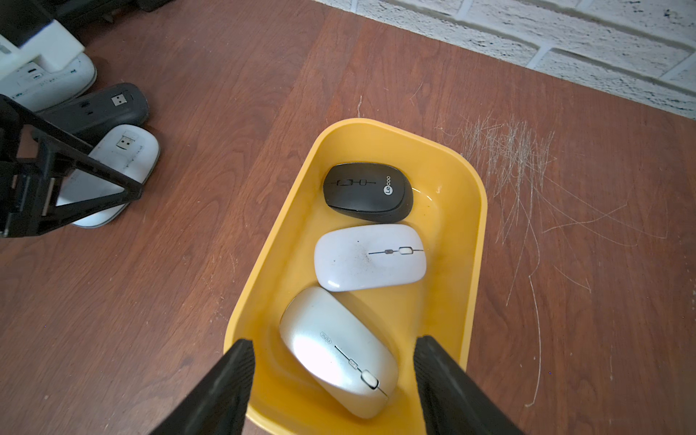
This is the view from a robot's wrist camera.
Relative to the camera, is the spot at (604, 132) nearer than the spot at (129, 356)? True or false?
false
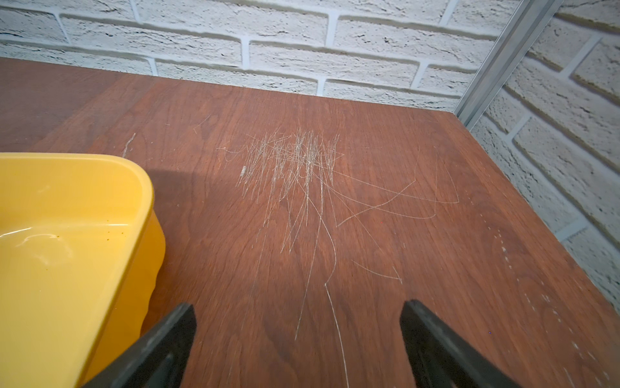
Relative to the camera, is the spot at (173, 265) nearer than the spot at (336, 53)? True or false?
true
